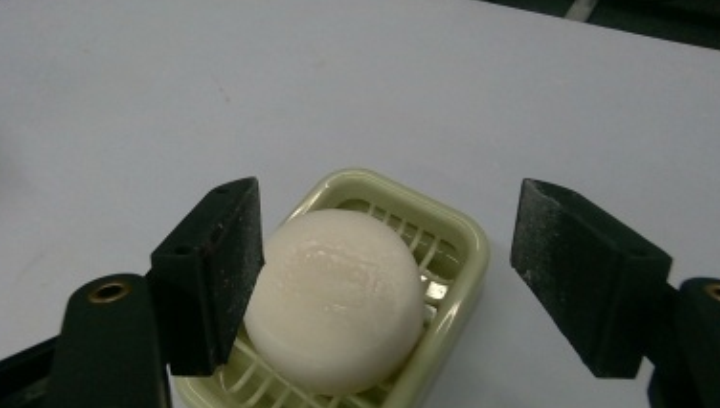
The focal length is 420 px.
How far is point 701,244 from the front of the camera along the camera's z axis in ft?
0.652

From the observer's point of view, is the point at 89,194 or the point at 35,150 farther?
the point at 35,150

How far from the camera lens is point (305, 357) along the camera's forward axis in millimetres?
135

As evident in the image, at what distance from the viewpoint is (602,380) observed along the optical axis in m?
0.170

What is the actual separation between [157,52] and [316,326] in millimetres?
293

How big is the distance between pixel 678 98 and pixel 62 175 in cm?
38.8

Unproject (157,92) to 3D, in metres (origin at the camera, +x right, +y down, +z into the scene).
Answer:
(-0.149, -0.082, 0.300)

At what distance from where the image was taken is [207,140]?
0.877 ft

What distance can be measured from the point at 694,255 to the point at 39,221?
35.0 cm

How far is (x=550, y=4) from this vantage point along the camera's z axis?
136.1 centimetres

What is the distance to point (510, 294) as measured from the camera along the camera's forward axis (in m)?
0.193

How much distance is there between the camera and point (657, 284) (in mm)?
70

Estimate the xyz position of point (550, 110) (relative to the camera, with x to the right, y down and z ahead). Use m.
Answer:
(0.117, -0.058, 0.256)

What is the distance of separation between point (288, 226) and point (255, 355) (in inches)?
2.16

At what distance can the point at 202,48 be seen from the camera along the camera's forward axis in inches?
12.90

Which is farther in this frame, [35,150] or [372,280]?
[35,150]

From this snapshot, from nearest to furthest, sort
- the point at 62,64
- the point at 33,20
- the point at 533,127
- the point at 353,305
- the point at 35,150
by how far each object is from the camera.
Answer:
the point at 353,305, the point at 533,127, the point at 35,150, the point at 62,64, the point at 33,20

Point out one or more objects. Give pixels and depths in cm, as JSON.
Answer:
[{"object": "round white soap", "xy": [336, 299], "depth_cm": 14.3}]
